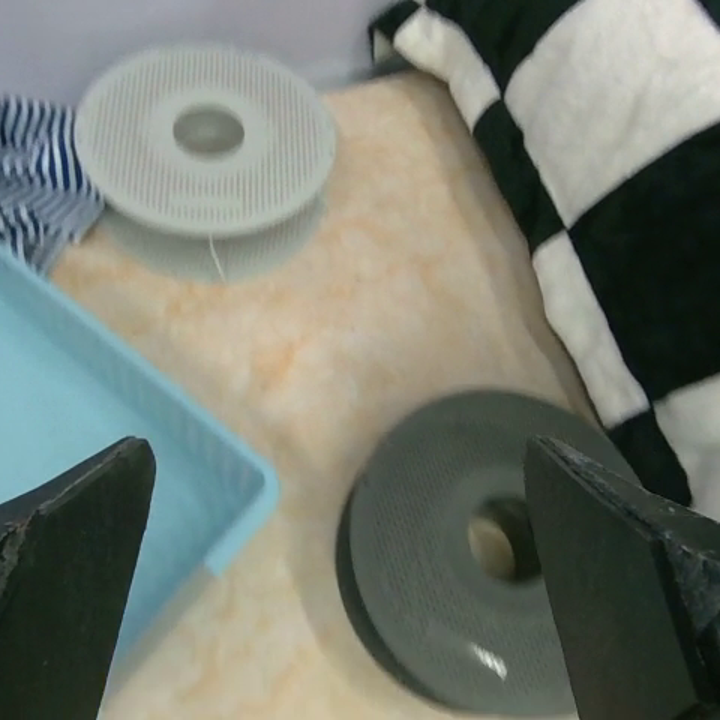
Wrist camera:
- will need to grip the grey spool near (206, 128), how wide is it
In cm, please. Leave out the unit.
= 18.7
